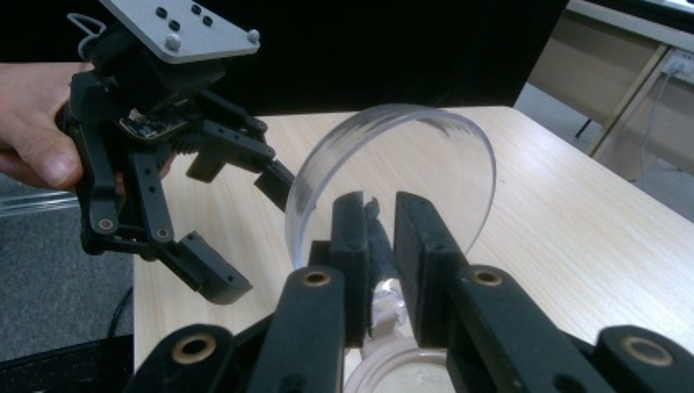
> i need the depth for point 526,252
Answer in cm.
33.7cm
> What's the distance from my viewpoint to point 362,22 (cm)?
78.3cm
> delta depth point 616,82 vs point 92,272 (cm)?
23.5cm
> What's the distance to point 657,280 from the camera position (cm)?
33.4cm
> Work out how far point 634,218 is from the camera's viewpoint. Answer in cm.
41.3cm
